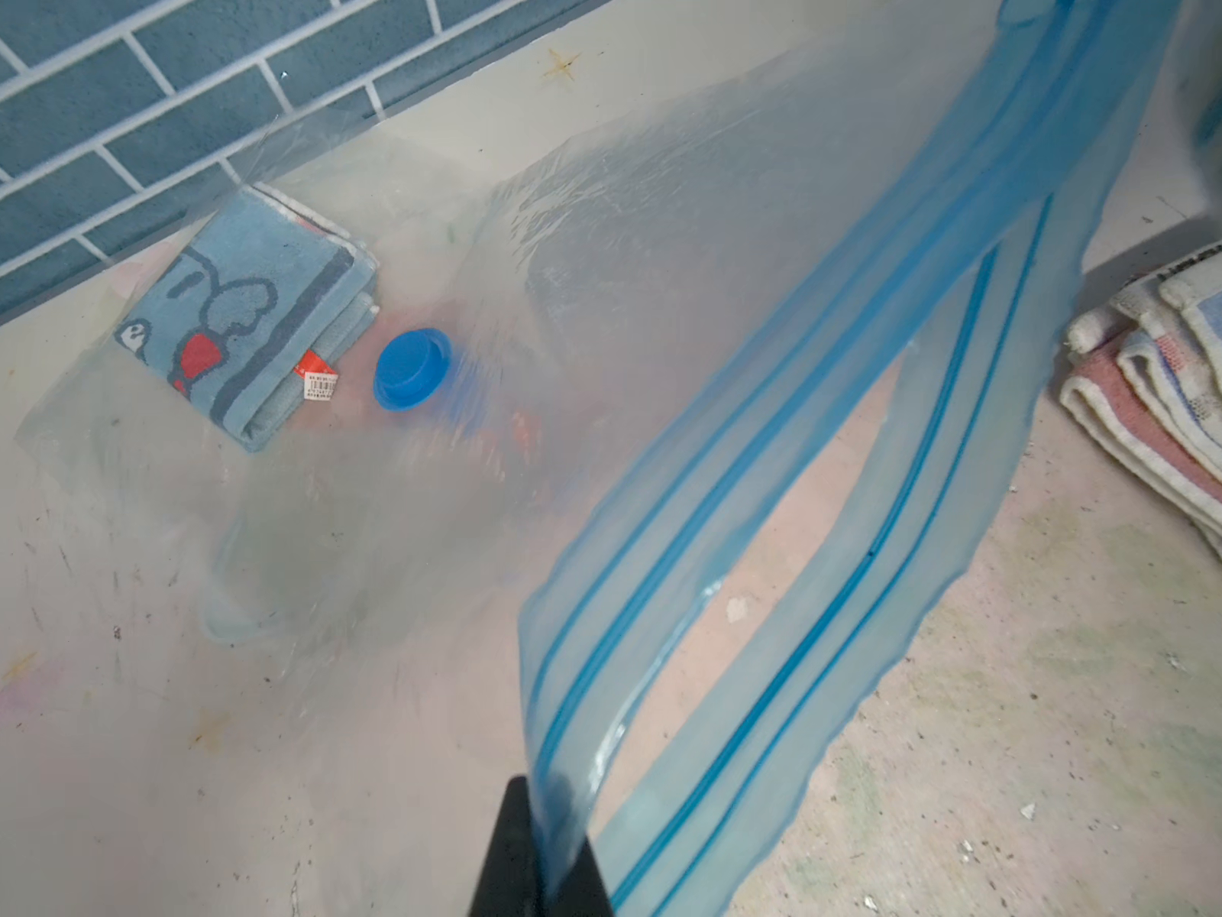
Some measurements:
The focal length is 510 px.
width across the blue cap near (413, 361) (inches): 1.6
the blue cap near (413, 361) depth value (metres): 0.306
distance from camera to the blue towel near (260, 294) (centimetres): 35.1
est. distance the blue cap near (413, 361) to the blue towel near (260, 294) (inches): 5.3
